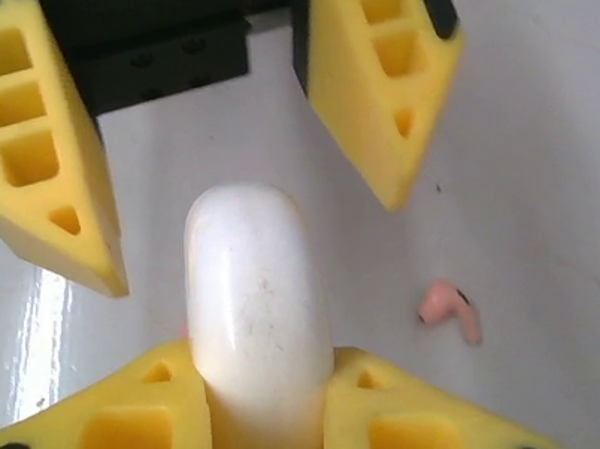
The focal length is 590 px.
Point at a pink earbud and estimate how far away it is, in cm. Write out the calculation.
Position in the image: (442, 299)
Edges: (424, 297), (480, 323)
Size in pixels = √((480 − 424)² + (323 − 297)²) = 62 px
Physical size ≈ 2.8 cm
Distance = focal length × physical size ÷ size in pixels = 590 × 2.8 ÷ 62 = 26.6 cm
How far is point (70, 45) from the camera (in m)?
0.157
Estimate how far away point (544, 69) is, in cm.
35.8
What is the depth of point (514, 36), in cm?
37.4
